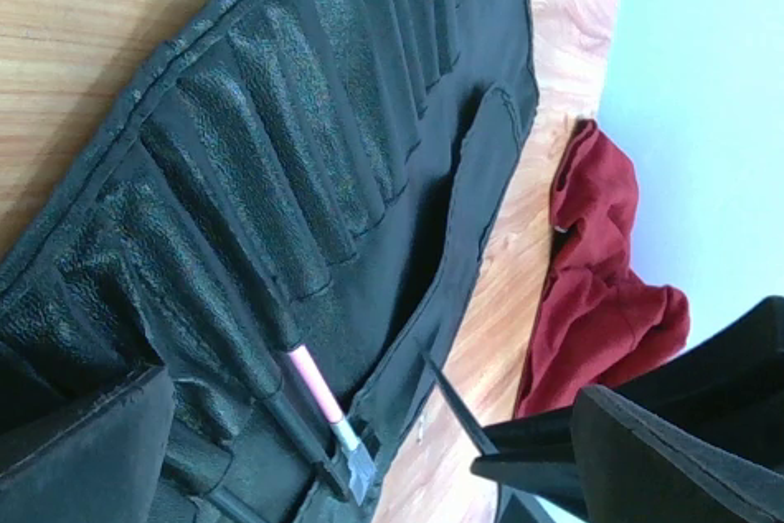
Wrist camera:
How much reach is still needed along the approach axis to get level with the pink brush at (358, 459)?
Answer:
3.9 cm
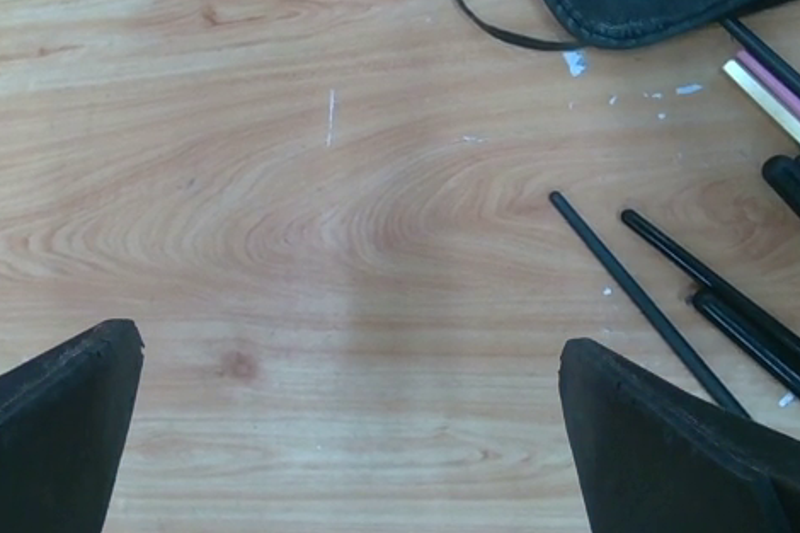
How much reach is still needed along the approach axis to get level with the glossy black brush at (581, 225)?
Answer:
10.1 cm
